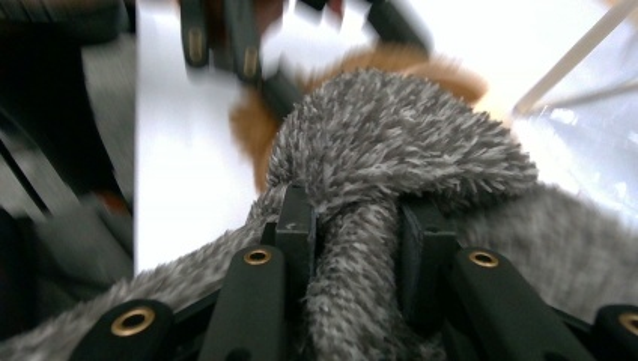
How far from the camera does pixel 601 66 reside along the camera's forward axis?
1.015 feet

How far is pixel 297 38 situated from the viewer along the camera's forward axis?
0.327m

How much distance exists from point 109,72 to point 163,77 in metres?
1.303

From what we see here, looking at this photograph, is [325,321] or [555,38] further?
[555,38]

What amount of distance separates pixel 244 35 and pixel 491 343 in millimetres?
135

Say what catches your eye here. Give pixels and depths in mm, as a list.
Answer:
- fuzzy garment (391, 143): 86 mm

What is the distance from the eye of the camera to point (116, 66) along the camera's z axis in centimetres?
135.0

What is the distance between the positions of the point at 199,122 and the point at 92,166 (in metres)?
0.258

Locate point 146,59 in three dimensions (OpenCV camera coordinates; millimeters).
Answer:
(-162, -114, 306)

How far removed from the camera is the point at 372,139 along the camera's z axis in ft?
0.285

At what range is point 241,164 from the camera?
24.3 centimetres

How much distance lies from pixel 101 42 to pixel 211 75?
0.100m

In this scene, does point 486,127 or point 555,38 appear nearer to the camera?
point 486,127

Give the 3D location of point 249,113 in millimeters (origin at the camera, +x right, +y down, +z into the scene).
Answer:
(-35, -34, 167)

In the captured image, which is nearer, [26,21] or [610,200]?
[610,200]

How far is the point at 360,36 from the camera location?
0.329 metres

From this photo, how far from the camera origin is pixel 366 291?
70mm

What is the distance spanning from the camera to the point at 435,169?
8.4 centimetres
